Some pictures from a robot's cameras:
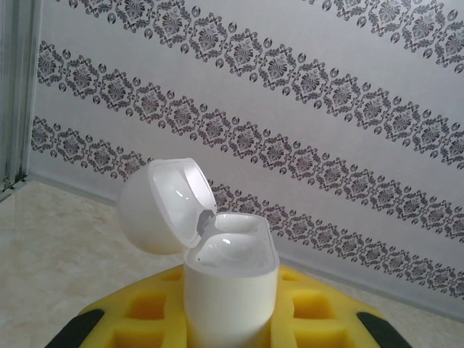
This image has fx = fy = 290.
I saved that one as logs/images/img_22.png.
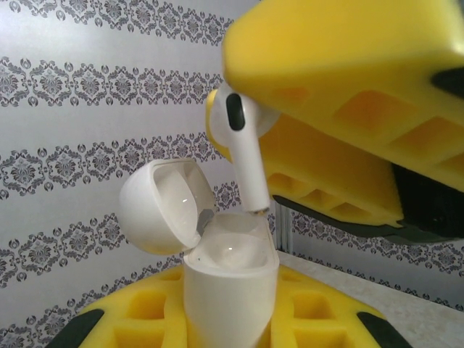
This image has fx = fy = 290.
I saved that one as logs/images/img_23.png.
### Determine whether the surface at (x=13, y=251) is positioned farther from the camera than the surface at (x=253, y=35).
yes

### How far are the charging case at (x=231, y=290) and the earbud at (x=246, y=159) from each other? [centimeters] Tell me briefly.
Somewhere around 2.6 centimeters.

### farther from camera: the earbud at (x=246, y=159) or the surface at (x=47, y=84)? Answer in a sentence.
That would be the surface at (x=47, y=84).

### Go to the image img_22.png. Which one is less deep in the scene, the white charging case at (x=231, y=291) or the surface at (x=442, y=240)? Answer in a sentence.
Pretty sure it's the white charging case at (x=231, y=291).

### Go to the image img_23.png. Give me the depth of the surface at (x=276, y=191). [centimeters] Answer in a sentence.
That's 9.2 centimeters.

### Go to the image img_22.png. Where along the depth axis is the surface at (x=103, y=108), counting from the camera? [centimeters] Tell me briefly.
Close to 50.3 centimeters.

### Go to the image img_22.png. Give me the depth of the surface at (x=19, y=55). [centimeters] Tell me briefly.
Around 45.1 centimeters.

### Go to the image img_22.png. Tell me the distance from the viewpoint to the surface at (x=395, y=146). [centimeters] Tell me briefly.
51.2 centimeters, roughly.

